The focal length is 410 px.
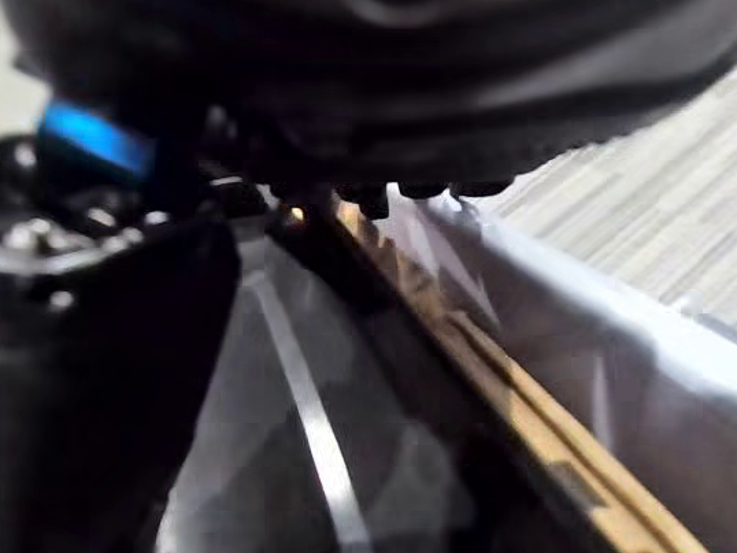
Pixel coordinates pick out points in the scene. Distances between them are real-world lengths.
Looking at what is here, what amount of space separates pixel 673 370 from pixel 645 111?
0.052 m

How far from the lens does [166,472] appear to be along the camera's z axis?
0.065 metres

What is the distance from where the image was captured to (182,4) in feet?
0.139

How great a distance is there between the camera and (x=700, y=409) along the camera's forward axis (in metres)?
0.084

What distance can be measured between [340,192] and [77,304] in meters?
0.080

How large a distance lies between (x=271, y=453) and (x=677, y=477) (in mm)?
104

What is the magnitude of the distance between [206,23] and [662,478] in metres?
0.124

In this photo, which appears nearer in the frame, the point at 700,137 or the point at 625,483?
the point at 625,483

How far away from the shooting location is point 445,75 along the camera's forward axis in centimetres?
5.0

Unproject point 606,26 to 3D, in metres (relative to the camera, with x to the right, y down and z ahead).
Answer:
(0.026, -0.028, 0.046)

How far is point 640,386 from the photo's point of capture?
9.0cm

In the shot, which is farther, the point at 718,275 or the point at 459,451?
the point at 718,275

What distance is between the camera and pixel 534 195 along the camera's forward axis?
0.931 m

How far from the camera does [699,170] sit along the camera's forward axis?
0.804 meters

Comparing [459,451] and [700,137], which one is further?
[700,137]

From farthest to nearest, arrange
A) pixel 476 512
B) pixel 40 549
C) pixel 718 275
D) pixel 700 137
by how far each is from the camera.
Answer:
pixel 700 137, pixel 718 275, pixel 476 512, pixel 40 549

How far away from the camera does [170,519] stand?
0.389 ft

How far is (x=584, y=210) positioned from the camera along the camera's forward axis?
849mm

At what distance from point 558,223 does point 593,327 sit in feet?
2.738

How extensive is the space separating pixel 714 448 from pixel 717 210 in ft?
2.812

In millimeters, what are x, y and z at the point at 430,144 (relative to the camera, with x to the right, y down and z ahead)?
(9, -20, 62)

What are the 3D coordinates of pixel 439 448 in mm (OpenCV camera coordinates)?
(19, 46, 110)

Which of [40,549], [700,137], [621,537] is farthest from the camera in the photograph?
[700,137]
